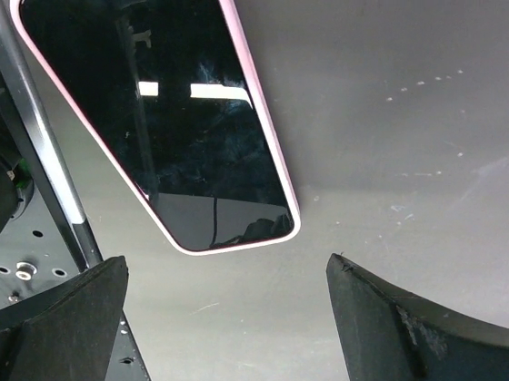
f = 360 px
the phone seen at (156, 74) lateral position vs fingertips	left by 27 mm
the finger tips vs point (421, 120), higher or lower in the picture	lower
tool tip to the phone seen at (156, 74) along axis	48 mm
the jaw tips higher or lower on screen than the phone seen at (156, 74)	lower
